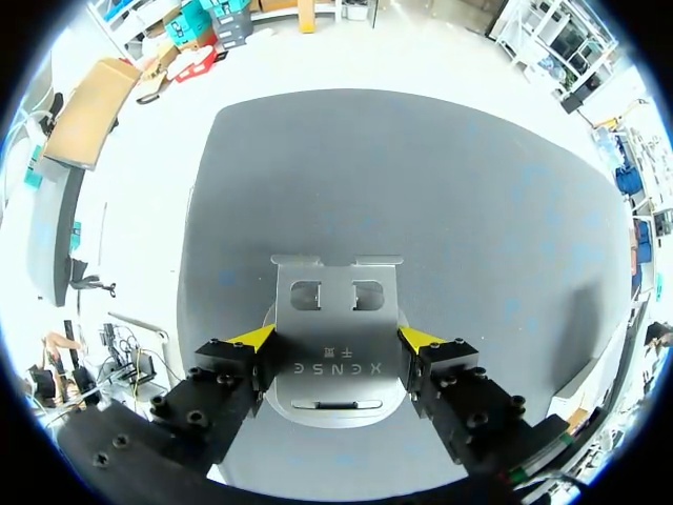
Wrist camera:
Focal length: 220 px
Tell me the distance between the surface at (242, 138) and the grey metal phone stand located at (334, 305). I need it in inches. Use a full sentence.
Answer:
The surface at (242, 138) and the grey metal phone stand located at (334, 305) are 8.2 inches apart.
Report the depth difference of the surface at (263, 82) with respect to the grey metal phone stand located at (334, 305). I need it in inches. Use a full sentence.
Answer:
The difference in camera distance, the surface at (263, 82) minus the grey metal phone stand located at (334, 305), is 4.8 inches.
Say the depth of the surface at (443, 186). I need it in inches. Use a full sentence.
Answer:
The surface at (443, 186) appears at a camera distance of 8.0 inches.
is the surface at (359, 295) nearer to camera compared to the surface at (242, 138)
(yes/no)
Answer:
Yes
